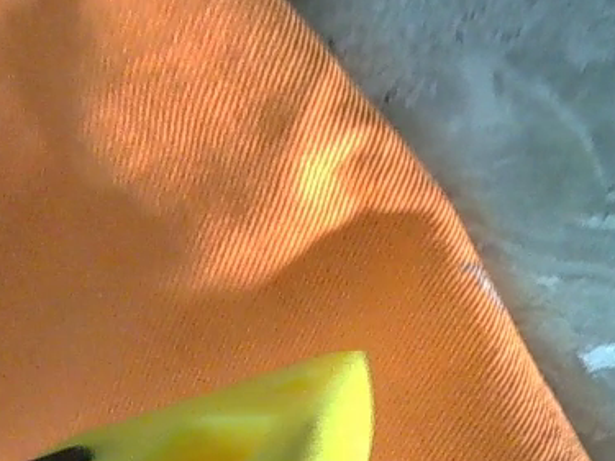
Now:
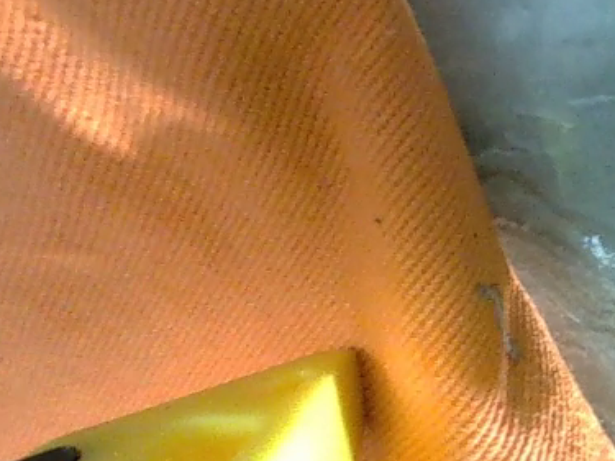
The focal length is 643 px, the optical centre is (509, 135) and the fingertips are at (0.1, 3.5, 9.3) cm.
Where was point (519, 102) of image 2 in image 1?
[465, 169]
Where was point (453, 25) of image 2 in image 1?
[422, 129]
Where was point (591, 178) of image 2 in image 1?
[512, 208]
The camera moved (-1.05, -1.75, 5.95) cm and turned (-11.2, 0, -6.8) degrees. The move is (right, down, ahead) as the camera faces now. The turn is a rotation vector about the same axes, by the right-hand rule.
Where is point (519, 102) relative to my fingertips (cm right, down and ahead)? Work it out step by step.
Match in image 1: (465, 169)
Lens distortion: small
Without the rotation = (465, 169) rotated by (11.2, 0, 6.8) degrees = (468, 37)
Shift in y = 37 − 102 = -65 px
Pixels from centre = 37 − 135 = -98 px
Depth = (focal length × move down − pixels from centre × move ahead) / shift = (643 × (-1.75) − (-98) × 5.95) / (-65) = (-1125.25 − (-583.1)) / (-65) = -542.15 / (-65) = 8.3 cm
Right of the camera = (x − centre x) × depth / focal length = (519 − 509) × 8.3 / 643 = 0.1 cm
Down from the camera = (y − centre y) × depth / focal length = (102 − 135) × 8.3 / 643 = -0.4 cm
From the fingertips = (right, down, depth) − fingertips = (0.1, -0.4, 8.3) − (0.1, 3.5, 9.3) = (0.0, -3.9, -1.0) cm
Between the fingers? no
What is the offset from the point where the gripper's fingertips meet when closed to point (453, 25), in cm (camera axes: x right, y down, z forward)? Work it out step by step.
Match in image 1: (422, 129)
Lens distortion: small
Without the rotation = (422, 129) rotated by (11.2, 0, 6.8) degrees = (429, -9)
Shift in y = -9 − 25 = -34 px
Pixels from centre = -9 − 135 = -144 px
Depth = (focal length × move down − pixels from centre × move ahead) / shift = (643 × (-1.75) − (-144) × 5.95) / (-34) = (-1125.25 − (-856.8)) / (-34) = -268.45 / (-34) = 7.9 cm
Right of the camera = (x − centre x) × depth / focal length = (453 − 509) × 7.9 / 643 = -0.7 cm
Down from the camera = (y − centre y) × depth / focal length = (25 − 135) × 7.9 / 643 = -1.4 cm
From the fingertips = (right, down, depth) − fingertips = (-0.7, -1.4, 7.9) − (0.1, 3.5, 9.3) = (-0.8, -4.9, -1.4) cm
Between the fingers? no
